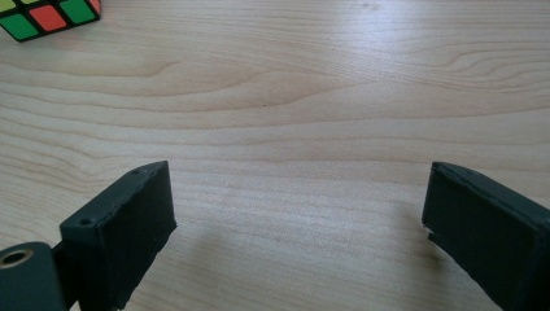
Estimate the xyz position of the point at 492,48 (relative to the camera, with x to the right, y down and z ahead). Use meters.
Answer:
(0.110, -0.054, 0.142)

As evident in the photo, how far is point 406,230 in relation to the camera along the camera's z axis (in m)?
0.10

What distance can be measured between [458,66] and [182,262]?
15.4 centimetres

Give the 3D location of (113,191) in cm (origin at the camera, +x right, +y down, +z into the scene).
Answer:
(-4.0, 0.9, 7.0)

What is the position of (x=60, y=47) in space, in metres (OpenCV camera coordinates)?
(-0.138, -0.070, 0.181)

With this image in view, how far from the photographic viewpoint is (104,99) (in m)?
0.15

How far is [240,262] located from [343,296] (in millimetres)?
37

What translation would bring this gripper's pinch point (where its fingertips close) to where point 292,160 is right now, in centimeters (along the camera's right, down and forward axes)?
(-0.1, -0.5, 0.9)

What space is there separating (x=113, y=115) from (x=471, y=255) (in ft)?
0.52

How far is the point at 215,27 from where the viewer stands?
0.568ft

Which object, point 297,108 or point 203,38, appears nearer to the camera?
point 297,108

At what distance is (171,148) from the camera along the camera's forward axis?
131 millimetres

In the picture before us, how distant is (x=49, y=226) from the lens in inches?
4.63

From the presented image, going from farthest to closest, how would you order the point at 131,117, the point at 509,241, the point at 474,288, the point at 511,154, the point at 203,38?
the point at 203,38
the point at 131,117
the point at 511,154
the point at 474,288
the point at 509,241

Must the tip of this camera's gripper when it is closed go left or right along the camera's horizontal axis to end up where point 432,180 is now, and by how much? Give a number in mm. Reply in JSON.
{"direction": "right", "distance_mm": 38}

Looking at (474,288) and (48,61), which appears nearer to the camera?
(474,288)

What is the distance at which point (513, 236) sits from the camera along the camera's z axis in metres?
0.06

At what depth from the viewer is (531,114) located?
0.394ft

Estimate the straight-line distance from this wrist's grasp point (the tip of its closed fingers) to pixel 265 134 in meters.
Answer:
0.03

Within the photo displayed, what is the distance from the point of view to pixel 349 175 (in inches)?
4.52

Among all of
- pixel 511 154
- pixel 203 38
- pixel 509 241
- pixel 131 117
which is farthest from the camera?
pixel 203 38

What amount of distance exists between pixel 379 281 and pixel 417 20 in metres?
0.14

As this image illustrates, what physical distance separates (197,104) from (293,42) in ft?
0.21

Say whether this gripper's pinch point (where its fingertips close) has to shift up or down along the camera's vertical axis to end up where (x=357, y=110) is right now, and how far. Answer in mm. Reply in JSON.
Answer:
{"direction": "up", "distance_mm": 27}

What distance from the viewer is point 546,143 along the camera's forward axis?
11.3 cm

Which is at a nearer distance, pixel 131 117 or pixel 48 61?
pixel 131 117

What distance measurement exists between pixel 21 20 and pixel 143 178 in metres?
0.18
